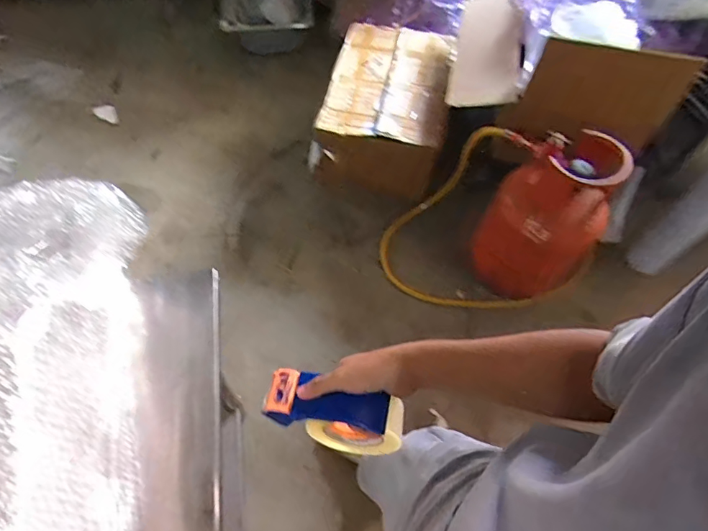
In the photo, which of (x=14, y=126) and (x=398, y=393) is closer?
(x=398, y=393)

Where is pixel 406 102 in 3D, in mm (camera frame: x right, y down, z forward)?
(179, -566, 1662)

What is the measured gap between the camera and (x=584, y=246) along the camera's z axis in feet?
4.409

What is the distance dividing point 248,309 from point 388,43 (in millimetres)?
1093

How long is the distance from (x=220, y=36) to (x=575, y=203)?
1877 millimetres

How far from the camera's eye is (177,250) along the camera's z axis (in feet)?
5.309

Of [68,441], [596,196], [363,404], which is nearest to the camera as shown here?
[68,441]

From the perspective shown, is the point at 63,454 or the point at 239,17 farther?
the point at 239,17

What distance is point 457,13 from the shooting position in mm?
1812

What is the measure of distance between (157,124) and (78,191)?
5.357ft

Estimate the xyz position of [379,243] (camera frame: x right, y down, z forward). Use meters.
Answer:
(0.089, -0.081, 1.740)

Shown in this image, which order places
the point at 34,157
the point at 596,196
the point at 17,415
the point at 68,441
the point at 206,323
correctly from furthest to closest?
the point at 34,157 > the point at 596,196 > the point at 206,323 > the point at 68,441 > the point at 17,415

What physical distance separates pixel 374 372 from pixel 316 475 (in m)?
0.871

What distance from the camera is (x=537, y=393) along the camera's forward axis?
1.630 ft

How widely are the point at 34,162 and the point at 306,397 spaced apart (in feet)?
6.419

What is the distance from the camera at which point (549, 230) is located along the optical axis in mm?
1293

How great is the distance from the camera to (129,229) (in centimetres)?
56.7

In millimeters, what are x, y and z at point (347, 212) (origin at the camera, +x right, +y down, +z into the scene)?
(-29, -197, 1756)

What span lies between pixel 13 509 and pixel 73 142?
1.942m

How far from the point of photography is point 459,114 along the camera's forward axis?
1.492 metres

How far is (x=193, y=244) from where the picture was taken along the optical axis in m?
1.684

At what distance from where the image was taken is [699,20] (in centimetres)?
127.5

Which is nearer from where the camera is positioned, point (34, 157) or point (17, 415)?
point (17, 415)
